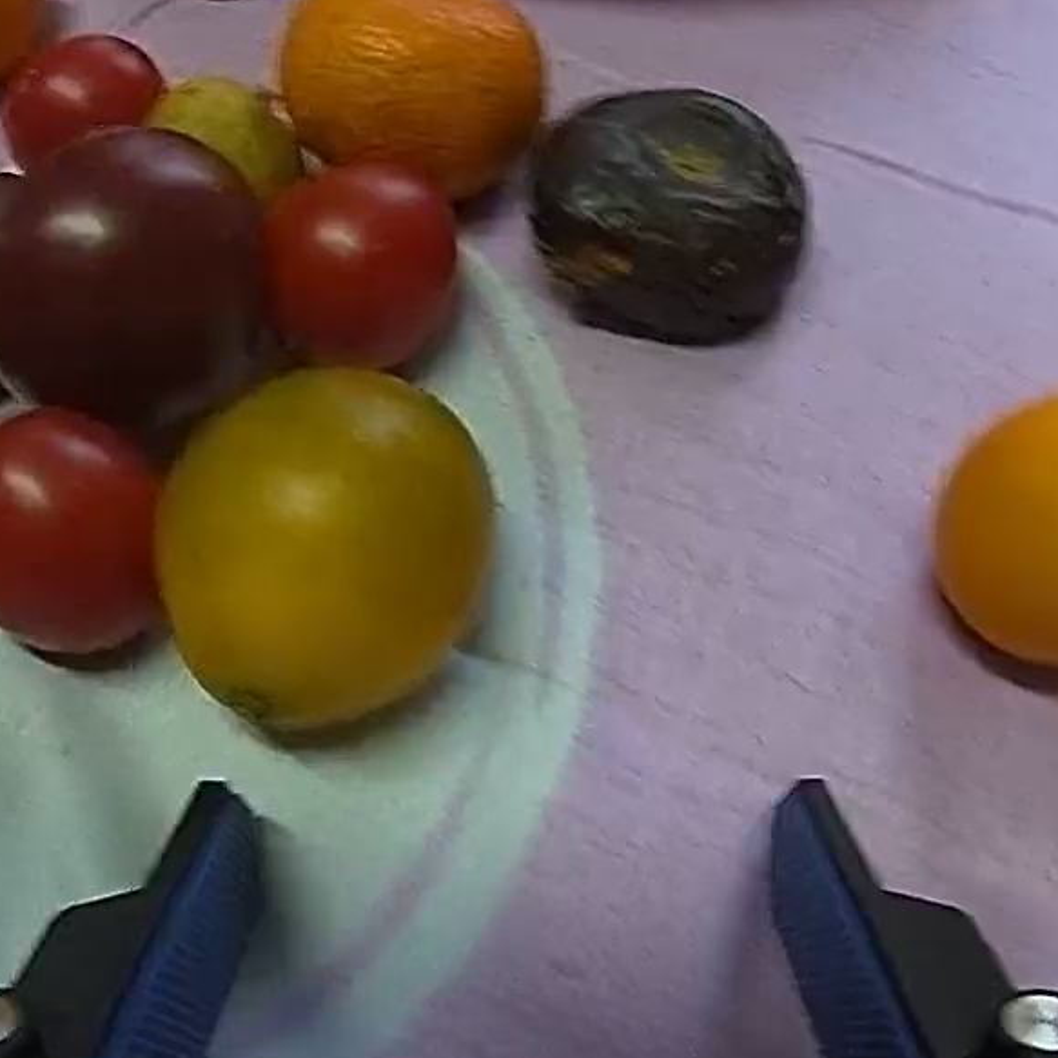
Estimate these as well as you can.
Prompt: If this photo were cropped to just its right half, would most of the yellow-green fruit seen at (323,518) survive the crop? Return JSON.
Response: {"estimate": "no"}

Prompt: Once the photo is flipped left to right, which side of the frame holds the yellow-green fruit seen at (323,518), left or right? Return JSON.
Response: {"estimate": "right"}

